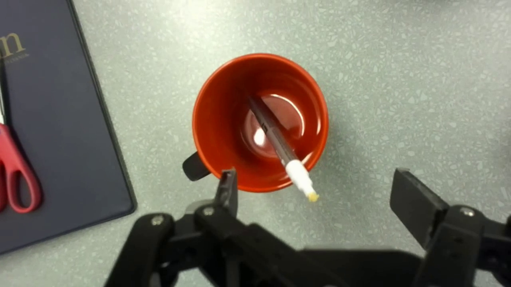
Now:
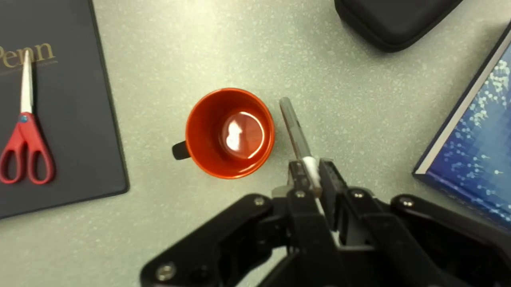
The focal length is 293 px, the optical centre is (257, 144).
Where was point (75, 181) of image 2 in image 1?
[68, 204]
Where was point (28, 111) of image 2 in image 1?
[1, 121]
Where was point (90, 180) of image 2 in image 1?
[87, 202]
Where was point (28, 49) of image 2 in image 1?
out of view
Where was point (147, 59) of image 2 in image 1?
[140, 35]
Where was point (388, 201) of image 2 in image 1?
[500, 191]
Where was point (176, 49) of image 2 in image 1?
[174, 17]
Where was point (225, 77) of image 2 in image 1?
[244, 45]
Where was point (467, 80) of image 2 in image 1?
out of view
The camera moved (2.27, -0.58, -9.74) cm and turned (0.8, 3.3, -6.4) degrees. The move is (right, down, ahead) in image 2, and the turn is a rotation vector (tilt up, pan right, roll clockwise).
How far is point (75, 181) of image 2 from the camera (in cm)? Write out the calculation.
Match in image 1: (68, 204)
Lens distortion: small
With the camera's turn undone = (68, 204) rotated by (-0.8, -3.3, 6.4) degrees = (37, 187)
Shift in x = 37 − 75 = -38 px
Pixels from centre = 37 − 257 = -220 px
Depth = (focal length × move right − pixels from centre × move ahead) ÷ shift = (293 × 2.27 − (-220) × (-9.74)) ÷ (-38) = (665.11 − 2142.8) ÷ (-38) = -1477.69 ÷ (-38) = 38.9 cm
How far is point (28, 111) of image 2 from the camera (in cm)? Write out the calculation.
Match in image 1: (1, 121)
Lens distortion: small
With the camera's turn undone = (1, 121) rotated by (-0.8, -3.3, 6.4) degrees = (-26, 93)
Shift in x = -26 − 28 = -54 px
Pixels from centre = -26 − 257 = -283 px
Depth = (focal length × move right − pixels from centre × move ahead) ÷ shift = (293 × 2.27 − (-283) × (-9.74)) ÷ (-54) = (665.11 − 2756.42) ÷ (-54) = -2091.31 ÷ (-54) = 38.7 cm
